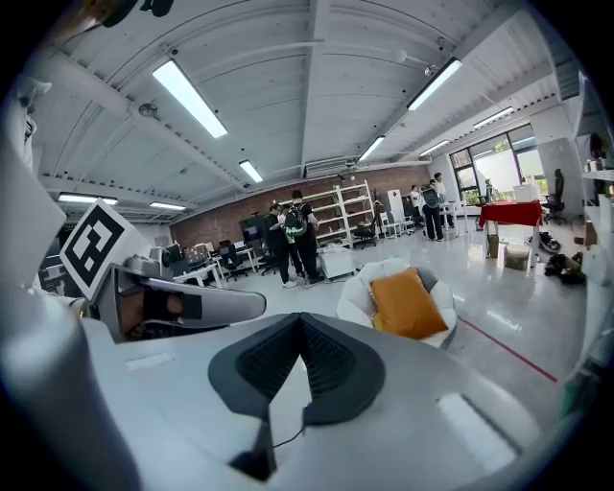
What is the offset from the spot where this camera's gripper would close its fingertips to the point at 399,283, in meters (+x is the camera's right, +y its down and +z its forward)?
(0.697, 0.266, 0.841)

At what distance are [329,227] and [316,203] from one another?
37.29 inches

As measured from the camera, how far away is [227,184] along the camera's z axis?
4.126m

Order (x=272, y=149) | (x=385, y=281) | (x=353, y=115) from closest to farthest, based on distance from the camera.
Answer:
(x=385, y=281)
(x=353, y=115)
(x=272, y=149)

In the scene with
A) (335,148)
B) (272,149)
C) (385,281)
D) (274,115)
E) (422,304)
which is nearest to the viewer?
(422,304)

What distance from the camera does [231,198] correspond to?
4792 millimetres

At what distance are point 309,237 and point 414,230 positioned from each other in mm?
4289

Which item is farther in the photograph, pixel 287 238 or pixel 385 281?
pixel 287 238

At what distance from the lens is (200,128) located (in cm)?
163.7

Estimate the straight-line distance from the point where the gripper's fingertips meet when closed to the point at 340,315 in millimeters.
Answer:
1018

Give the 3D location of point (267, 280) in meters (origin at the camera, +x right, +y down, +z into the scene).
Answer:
(-0.935, 0.959, 3.335)

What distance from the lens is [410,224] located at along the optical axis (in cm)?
454.1

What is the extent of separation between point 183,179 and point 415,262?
5.417 m

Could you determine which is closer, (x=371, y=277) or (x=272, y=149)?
(x=371, y=277)

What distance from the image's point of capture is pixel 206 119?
1.146m

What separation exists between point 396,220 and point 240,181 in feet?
17.482

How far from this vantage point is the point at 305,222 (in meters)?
2.252

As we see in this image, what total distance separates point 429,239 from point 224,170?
18.228ft

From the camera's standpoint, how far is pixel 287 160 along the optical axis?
371.2 centimetres

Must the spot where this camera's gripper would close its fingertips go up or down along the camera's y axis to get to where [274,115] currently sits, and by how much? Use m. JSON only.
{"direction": "up", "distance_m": 2.099}

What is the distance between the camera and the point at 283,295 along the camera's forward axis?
2.352 meters

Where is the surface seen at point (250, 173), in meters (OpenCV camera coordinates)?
(-1.286, -1.561, 3.078)

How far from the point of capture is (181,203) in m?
3.906

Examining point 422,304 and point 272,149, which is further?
point 272,149

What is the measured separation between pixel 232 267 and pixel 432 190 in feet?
18.047

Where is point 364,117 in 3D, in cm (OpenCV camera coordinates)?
(117.7, -251.1, 232.7)

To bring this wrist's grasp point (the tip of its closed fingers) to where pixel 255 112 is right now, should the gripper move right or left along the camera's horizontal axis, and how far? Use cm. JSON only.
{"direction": "left", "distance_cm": 77.4}
